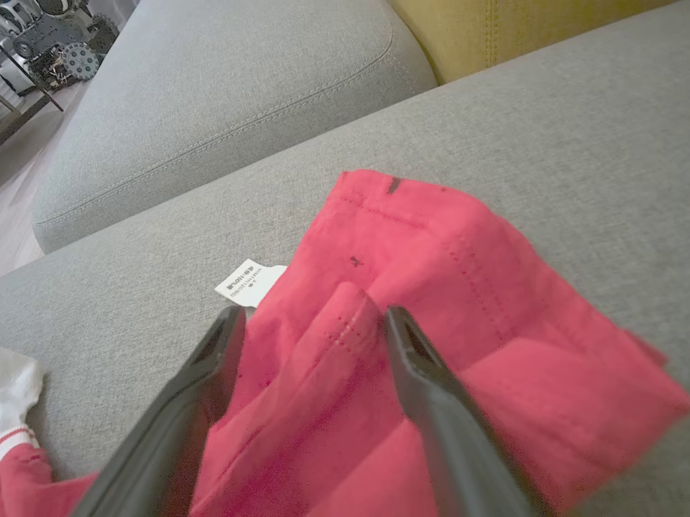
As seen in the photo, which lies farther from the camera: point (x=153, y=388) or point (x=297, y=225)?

That would be point (x=297, y=225).

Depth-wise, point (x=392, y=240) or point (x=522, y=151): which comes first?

Should be point (x=392, y=240).

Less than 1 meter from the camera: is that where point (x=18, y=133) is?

Nope.

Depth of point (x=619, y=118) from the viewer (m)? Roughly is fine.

Point (x=619, y=118) sits about 0.19 meters away.

